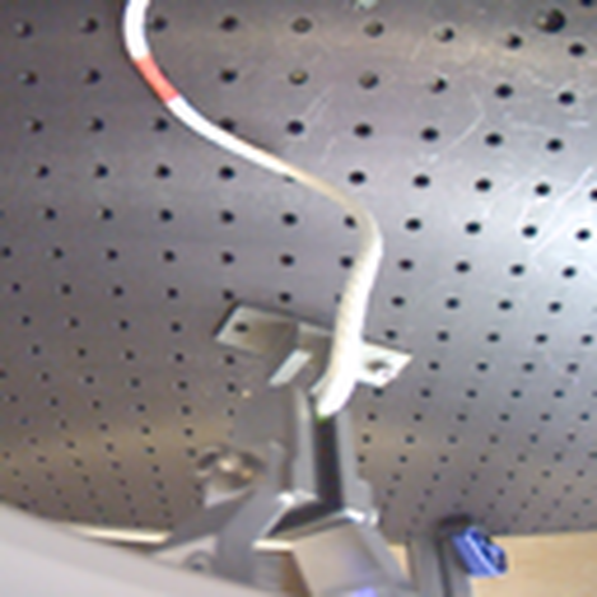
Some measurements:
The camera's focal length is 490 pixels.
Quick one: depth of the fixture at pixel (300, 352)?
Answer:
27.1 centimeters
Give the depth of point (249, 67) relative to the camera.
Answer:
20.8 centimeters
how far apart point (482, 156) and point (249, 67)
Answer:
9.5 centimeters
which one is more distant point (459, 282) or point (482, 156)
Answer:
point (459, 282)
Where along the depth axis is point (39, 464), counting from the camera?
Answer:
38.3 centimeters
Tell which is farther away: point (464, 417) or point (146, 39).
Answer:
point (464, 417)
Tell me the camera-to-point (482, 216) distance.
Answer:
24.9 centimeters
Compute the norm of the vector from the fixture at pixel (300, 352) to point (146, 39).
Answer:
17.3 centimeters
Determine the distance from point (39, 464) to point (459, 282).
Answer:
29.9 centimeters
